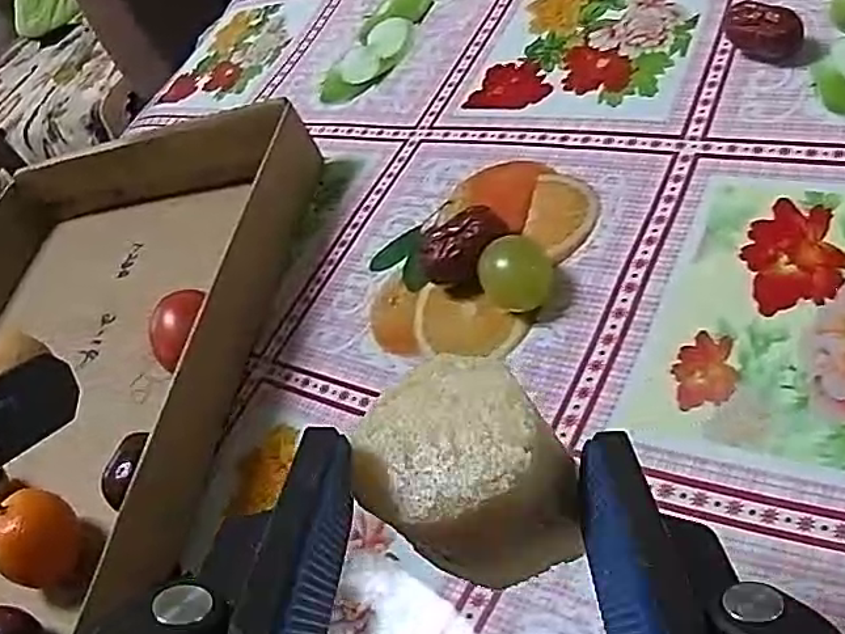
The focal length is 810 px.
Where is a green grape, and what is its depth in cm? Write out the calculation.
Position in the image: (515, 273)
Opposite edges: (488, 245), (544, 302)
Apparent size = sqrt((544 - 488)**2 + (302 - 245)**2) = 80 px
True size ~ 2.5 cm
Depth = focal length * true size / apparent size = 810 * 2.5 / 80 = 25.3 cm
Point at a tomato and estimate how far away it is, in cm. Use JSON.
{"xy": [173, 315], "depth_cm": 27.8}
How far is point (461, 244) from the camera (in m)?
0.264
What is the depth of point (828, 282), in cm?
21.3
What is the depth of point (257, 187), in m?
0.301
